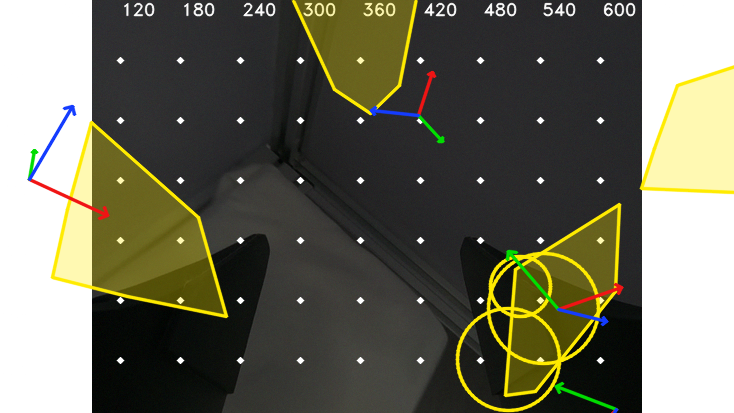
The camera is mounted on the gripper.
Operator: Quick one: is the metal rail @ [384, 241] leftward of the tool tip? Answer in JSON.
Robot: {"estimate": false}
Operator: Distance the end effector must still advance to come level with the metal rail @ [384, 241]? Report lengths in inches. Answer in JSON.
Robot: {"estimate_in": 4}
